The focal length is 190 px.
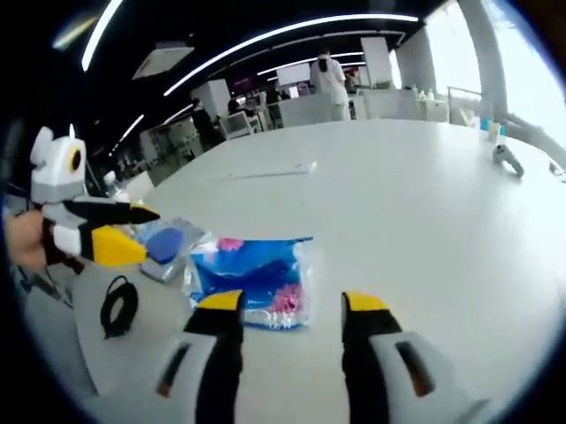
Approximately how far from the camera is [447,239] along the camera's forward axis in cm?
15.7

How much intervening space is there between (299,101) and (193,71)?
13.338 ft

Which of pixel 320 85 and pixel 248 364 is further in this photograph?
pixel 320 85

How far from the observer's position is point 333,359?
0.346ft

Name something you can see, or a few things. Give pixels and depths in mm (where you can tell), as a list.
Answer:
- blue packet [252, 274]: 166 mm
- white packet [168, 243]: 268 mm
- black coiled cable [118, 305]

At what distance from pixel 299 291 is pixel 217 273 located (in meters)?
0.087

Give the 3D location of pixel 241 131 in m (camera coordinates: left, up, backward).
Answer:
(0.746, 1.276, -2.645)

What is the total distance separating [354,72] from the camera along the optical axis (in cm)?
389.7

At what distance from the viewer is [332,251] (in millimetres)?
198

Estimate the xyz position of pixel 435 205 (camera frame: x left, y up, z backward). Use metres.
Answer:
(-0.210, 0.010, -0.207)

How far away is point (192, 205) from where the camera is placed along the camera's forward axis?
39.6 cm

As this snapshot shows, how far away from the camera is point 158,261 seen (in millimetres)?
237

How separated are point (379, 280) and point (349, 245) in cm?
5.7

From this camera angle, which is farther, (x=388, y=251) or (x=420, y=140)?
(x=420, y=140)

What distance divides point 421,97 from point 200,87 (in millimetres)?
5578

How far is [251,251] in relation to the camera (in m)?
0.215

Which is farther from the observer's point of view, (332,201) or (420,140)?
(420,140)

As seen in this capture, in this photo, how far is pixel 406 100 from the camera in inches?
38.84
